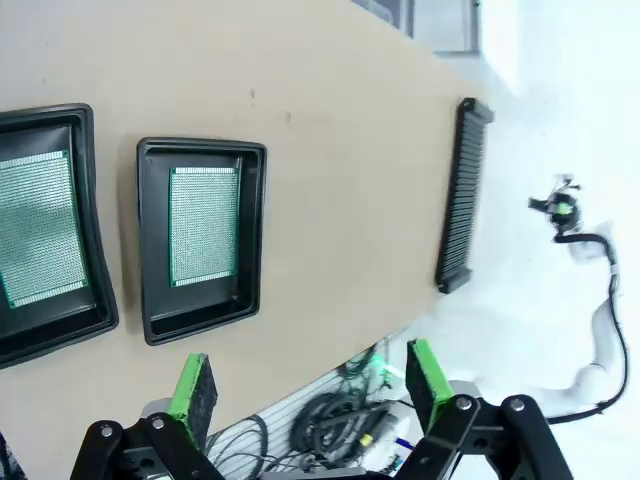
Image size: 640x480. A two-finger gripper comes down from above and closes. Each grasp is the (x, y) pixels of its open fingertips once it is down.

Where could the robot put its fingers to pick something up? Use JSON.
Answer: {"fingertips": [[122, 245], [153, 241]]}

